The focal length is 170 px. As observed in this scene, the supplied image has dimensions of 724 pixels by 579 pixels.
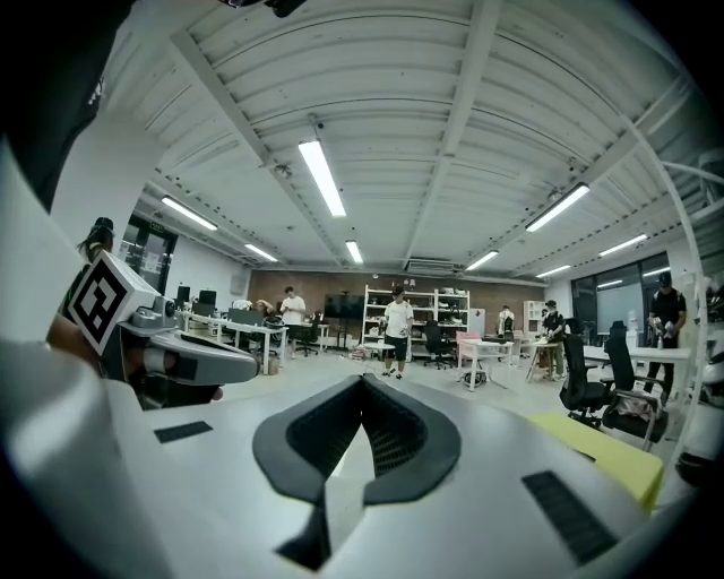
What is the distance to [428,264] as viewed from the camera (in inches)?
175.67

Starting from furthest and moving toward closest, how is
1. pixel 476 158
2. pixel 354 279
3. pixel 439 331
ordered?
1. pixel 354 279
2. pixel 439 331
3. pixel 476 158

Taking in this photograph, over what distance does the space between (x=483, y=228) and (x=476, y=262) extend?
3.362 ft

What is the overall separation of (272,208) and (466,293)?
5131 millimetres

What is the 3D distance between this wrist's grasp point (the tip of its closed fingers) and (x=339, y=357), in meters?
4.266

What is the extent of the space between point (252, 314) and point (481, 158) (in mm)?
3841

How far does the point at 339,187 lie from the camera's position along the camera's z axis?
7.341 ft

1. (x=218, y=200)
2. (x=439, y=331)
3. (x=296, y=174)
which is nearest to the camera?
(x=296, y=174)

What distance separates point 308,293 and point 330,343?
5.331ft

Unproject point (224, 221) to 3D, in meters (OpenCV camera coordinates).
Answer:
(-3.017, -1.521, 2.948)

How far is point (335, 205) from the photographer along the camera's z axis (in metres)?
2.031

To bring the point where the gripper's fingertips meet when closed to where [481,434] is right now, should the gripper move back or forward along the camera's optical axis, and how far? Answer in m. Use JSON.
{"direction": "back", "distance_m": 0.053}

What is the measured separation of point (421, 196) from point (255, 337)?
12.816 ft

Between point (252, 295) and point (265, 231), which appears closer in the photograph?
point (265, 231)

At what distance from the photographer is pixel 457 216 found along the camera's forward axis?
2.629 m

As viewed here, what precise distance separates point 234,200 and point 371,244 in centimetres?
302.8

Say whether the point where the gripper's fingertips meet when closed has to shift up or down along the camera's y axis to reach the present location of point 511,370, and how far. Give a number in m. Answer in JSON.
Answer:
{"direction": "down", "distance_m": 1.757}

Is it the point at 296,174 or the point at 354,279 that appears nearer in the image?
the point at 296,174

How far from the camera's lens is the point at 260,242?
4.091 meters

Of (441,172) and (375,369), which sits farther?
(375,369)

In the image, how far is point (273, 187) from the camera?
7.208 ft

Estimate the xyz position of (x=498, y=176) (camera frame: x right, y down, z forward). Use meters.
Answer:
(1.707, -1.461, 1.611)

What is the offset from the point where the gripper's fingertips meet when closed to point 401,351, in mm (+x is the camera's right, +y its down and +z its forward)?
(610, 931, 2597)

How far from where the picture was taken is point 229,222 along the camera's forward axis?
3.047 meters

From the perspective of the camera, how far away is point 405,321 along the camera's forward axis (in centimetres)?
274.2

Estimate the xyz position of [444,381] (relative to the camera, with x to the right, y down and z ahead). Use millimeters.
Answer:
(1437, 1631, 2728)

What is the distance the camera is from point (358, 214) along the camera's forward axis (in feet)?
9.500
